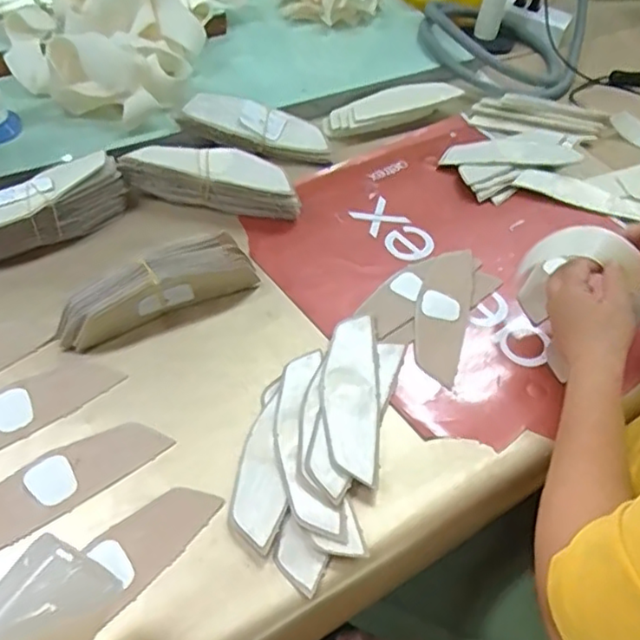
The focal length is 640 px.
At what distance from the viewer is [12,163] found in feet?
2.30

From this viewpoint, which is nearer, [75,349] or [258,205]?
[75,349]

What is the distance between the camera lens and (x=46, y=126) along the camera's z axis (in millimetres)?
715

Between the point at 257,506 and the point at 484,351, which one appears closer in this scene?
the point at 257,506

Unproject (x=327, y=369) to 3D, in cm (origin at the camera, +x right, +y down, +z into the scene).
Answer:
(0.7, 4.4, 56.7)

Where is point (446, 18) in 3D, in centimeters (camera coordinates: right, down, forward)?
(18.3, -43.7, 92.5)

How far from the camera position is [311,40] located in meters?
0.90

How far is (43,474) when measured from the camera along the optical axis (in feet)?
1.62

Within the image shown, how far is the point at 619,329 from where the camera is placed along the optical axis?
1.747ft

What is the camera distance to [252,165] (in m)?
0.65

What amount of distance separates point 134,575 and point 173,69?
56.0cm

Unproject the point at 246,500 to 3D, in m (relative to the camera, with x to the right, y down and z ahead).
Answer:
(-0.057, 0.140, 0.494)

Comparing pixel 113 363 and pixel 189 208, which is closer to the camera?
pixel 113 363

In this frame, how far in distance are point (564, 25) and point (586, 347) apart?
67.6cm

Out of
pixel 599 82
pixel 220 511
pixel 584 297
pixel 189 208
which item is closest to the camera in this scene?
pixel 220 511

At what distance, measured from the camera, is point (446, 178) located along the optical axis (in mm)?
768

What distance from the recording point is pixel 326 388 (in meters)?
0.55

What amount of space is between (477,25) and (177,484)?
810mm

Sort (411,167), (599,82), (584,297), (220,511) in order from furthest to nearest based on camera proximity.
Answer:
(599,82) → (411,167) → (584,297) → (220,511)

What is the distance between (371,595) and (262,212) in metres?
0.39

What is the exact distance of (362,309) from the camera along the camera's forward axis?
62.8 centimetres

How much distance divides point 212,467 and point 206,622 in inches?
4.49

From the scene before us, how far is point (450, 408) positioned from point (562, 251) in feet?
0.64
